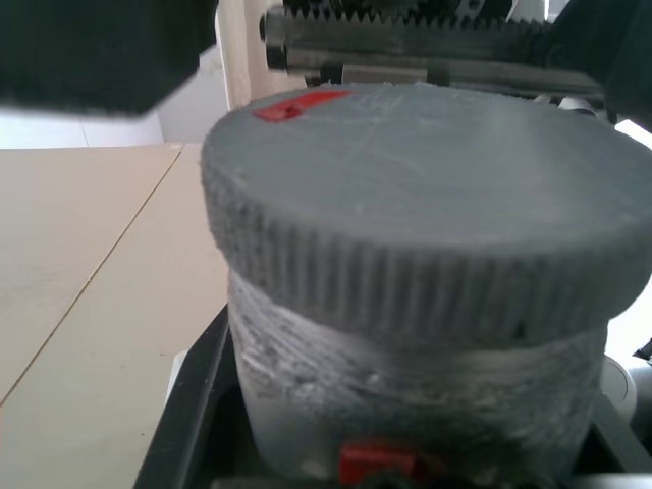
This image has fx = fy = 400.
Say how far the spot at (50, 255) is from the jar at (408, 409). Use m. Roughly is fine. -> Approximately 0.47 m.
Where along the depth axis is the jar at (408, 409), counting from the camera in m? Roughly is fine. -> Approximately 0.06 m.
Kindly provide the distance between the spot at (351, 133) and the spot at (126, 104). Use m. Roughly is fine. -> 0.04 m or so.
Which is the far one, the spot at (609, 238) or the spot at (71, 438)? -> The spot at (71, 438) sits farther back.
What's the depth of the spot at (50, 255) in this frame in m? Roughly is fine. -> 0.42 m.
The spot at (382, 454) is how far from the camera in m? Roughly is fine. -> The camera is 0.06 m from the spot at (382, 454).
